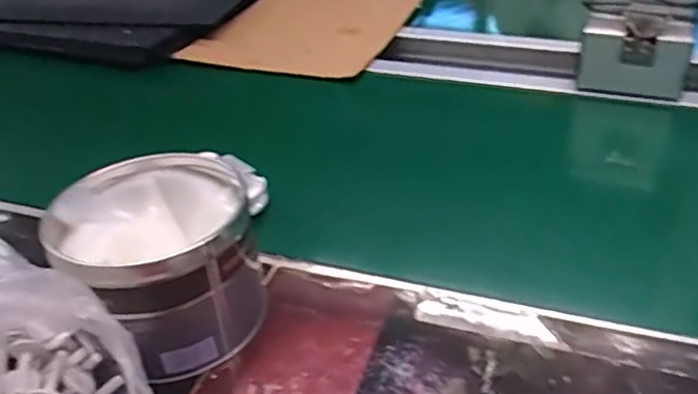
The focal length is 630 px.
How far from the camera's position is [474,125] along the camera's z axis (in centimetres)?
89.2

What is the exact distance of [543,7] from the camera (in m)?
1.645

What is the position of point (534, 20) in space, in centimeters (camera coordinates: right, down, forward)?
(51.7, -49.1, 171.7)

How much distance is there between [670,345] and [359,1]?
89.5 centimetres

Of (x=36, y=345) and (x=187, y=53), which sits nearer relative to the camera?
(x=36, y=345)

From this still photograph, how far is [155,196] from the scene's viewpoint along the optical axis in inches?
19.04

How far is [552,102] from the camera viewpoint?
819 mm

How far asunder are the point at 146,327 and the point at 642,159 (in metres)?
0.663

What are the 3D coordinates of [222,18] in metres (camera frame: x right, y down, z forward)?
(-0.205, -0.290, 1.031)

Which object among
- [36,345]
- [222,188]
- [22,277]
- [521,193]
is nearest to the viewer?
[22,277]

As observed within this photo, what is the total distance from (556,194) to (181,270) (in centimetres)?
64.6

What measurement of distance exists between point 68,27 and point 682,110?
913 mm

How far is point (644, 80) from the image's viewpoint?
736 mm

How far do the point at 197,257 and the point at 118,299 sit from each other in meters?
0.053

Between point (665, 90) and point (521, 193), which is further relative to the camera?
point (521, 193)

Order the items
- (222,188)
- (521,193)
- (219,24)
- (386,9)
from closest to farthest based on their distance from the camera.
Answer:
(222,188), (521,193), (219,24), (386,9)

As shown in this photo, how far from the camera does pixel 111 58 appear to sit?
0.930m

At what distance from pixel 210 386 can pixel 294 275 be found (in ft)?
0.370

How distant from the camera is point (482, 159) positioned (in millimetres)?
913

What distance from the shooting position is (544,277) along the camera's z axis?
3.186ft

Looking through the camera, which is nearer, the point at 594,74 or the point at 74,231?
the point at 74,231

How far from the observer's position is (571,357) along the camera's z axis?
423mm

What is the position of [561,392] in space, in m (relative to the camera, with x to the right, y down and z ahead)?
(0.136, 0.125, 0.402)
